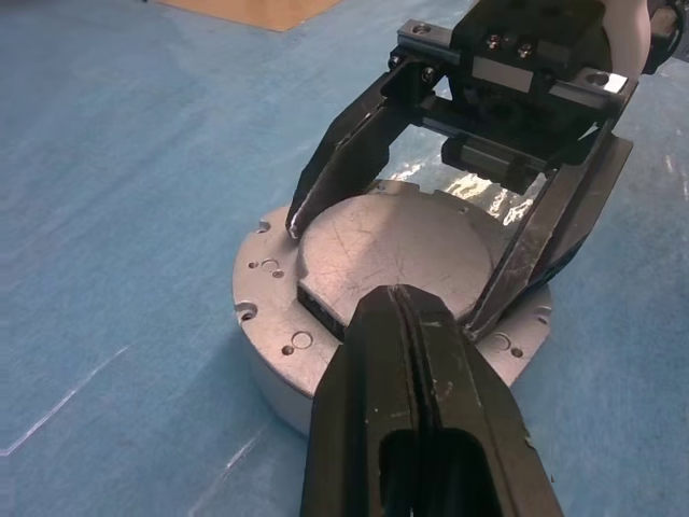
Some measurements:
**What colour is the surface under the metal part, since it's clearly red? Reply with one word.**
Blue

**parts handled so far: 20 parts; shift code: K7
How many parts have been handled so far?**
20 parts

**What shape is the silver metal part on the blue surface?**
It is round, like a thick disc with a raised middle.

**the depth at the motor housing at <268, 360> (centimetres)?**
10.3 cm.

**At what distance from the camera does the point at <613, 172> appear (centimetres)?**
11.4 cm.

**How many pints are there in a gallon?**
8 pints

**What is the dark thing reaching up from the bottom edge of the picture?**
black gripper fingers

